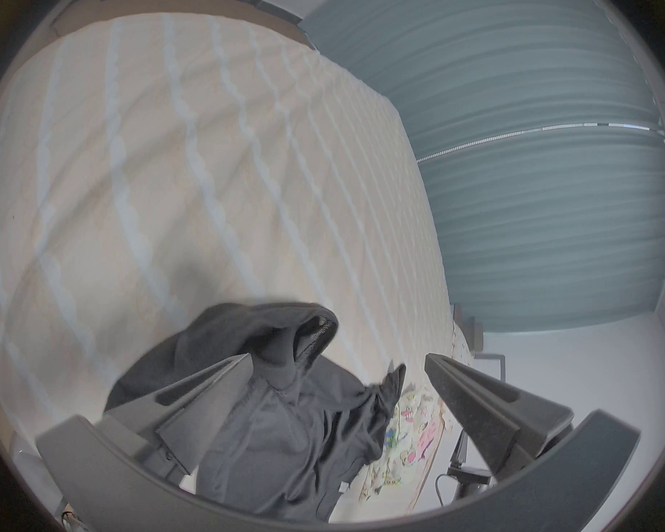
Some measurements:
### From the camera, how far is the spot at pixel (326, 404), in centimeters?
22.8

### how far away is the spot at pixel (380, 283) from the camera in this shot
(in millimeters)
398

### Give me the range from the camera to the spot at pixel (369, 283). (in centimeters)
36.3

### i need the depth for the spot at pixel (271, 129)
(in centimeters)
21.7

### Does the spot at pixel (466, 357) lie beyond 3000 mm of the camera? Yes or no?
no

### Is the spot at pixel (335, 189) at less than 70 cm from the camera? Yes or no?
yes

